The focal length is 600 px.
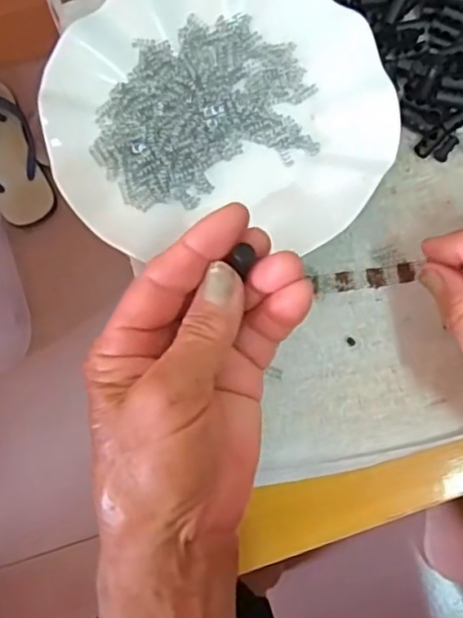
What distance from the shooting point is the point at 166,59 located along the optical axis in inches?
13.41

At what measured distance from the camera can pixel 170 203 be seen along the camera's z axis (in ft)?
1.069

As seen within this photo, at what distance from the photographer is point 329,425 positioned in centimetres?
31.0

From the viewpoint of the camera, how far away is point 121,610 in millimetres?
241

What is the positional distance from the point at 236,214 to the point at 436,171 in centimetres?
15.0

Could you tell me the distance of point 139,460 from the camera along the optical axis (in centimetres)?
22.5

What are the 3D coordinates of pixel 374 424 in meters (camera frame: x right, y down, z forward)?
(0.073, 0.059, 0.309)

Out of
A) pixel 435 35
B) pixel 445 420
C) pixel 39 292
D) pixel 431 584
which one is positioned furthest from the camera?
pixel 39 292

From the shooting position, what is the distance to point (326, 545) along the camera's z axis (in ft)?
2.514

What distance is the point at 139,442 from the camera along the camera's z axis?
0.225 metres

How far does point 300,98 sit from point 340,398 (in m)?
0.170

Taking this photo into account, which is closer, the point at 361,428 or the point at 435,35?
the point at 361,428

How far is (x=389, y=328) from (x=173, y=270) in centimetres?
13.2

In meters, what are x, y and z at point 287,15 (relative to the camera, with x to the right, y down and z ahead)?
(0.032, -0.169, 0.337)

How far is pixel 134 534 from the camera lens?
22.8 centimetres

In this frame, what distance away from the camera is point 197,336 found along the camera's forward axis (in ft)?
0.782

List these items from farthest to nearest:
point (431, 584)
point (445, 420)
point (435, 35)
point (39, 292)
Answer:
point (39, 292) → point (431, 584) → point (435, 35) → point (445, 420)

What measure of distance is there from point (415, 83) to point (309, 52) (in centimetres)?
6.3

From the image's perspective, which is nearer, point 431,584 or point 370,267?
point 370,267

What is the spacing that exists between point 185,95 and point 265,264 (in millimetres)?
143

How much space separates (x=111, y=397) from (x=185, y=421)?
1.34 inches

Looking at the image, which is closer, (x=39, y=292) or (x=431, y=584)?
(x=431, y=584)

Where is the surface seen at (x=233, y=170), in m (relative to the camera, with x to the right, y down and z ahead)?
(0.001, -0.078, 0.332)
